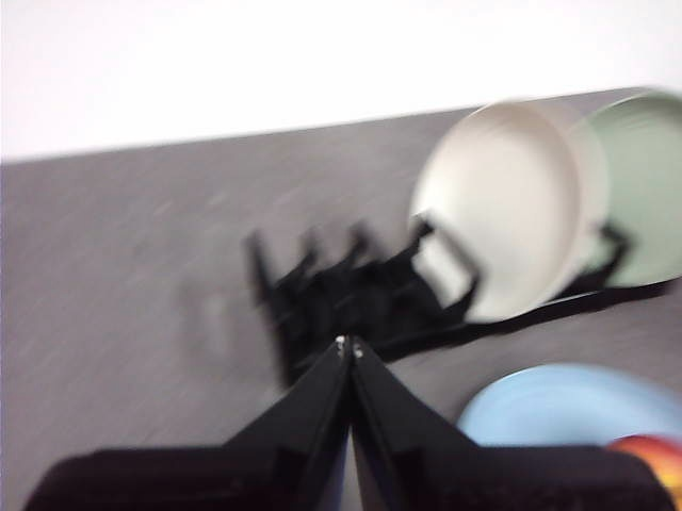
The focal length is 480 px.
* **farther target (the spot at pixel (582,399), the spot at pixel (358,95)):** the spot at pixel (358,95)
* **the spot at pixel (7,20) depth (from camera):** 23.9 inches
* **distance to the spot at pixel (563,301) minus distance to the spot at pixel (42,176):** -8.5 inches
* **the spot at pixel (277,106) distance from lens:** 30.9 inches
